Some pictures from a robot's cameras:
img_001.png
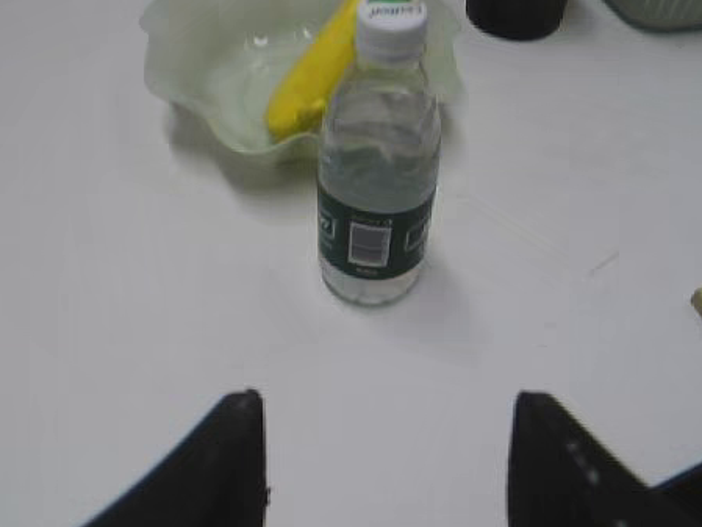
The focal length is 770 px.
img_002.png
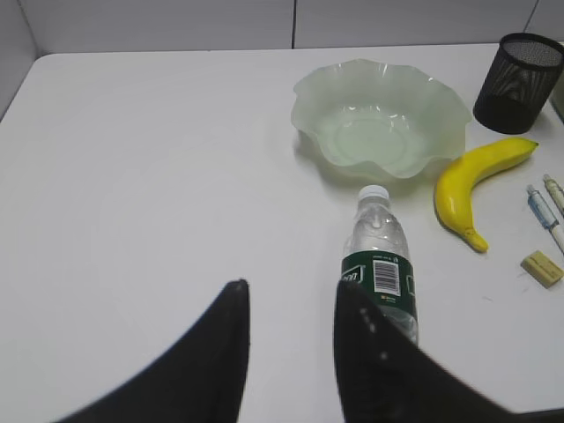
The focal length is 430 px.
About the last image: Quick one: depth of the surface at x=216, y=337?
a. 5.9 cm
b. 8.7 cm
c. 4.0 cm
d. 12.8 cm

b

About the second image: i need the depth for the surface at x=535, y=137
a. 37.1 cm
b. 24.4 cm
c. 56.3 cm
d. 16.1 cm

c

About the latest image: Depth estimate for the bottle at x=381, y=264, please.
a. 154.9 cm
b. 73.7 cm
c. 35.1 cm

c

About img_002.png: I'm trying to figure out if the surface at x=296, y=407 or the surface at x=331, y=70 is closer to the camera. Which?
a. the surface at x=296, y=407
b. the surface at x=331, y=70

a

